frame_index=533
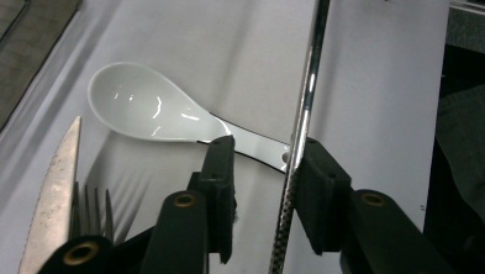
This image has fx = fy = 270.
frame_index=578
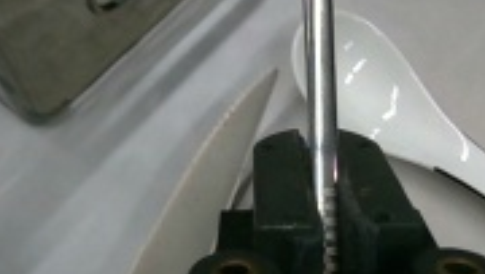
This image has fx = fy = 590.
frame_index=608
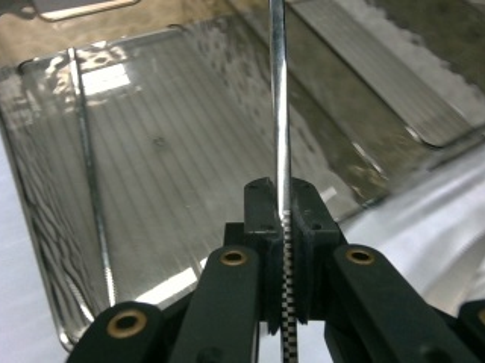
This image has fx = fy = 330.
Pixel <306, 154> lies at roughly 8.4 inches from the camera.
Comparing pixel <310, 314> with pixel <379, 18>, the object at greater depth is pixel <379, 18>.
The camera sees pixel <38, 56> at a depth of 11.2 inches.
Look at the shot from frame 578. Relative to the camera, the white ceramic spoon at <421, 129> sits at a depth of 8.0 inches.
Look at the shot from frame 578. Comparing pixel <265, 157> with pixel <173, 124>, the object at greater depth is pixel <173, 124>.
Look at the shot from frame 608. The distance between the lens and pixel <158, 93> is 10.9 inches.
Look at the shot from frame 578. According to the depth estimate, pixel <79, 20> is 7.2 inches from the camera.
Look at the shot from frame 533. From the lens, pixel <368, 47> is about 7.2 inches away.
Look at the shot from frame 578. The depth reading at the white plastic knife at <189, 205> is 6.9 inches.
